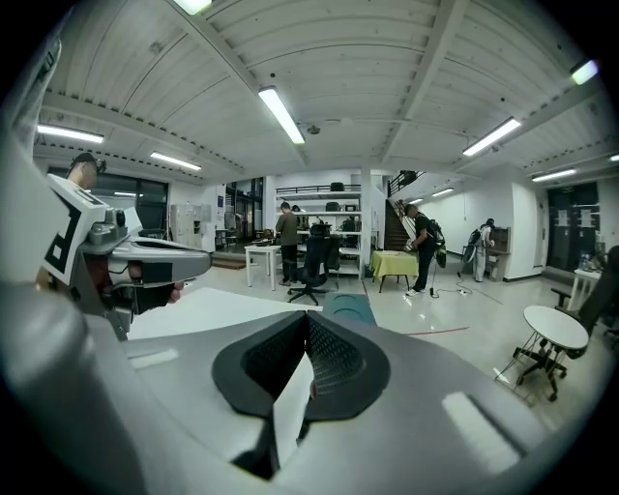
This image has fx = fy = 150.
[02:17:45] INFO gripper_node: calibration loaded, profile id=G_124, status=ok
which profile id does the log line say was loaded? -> G_124
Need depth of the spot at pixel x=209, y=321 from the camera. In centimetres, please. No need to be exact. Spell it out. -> Forty-two centimetres
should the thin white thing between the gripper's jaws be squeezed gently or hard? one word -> gently
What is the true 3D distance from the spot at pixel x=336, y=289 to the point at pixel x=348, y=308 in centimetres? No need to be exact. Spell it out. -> Two hundred twenty-three centimetres
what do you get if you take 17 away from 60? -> 43
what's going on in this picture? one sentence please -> a gripper holds something thin and white in a bright workshop-like room, with several people standing around tables and shelves in the background.
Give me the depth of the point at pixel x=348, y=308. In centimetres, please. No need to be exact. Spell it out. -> Forty-two centimetres
